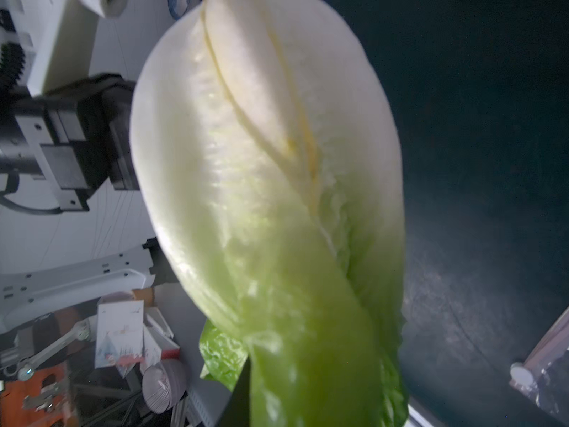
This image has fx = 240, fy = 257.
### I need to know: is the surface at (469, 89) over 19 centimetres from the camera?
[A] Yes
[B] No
A

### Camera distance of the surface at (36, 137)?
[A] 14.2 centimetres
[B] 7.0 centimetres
A

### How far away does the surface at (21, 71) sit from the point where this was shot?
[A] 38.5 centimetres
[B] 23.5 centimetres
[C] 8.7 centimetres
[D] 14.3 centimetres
D

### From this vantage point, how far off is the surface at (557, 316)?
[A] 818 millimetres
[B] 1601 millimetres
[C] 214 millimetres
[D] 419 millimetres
C

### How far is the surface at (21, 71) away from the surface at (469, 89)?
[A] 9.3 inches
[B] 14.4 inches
B

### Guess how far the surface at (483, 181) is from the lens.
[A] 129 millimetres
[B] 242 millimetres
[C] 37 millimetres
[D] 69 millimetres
B

